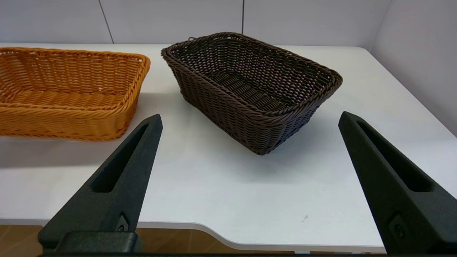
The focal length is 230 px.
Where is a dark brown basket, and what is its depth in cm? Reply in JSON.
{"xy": [250, 64], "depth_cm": 47.3}
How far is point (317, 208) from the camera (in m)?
0.269
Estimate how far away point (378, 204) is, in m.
0.087
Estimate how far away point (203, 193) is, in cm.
28.7
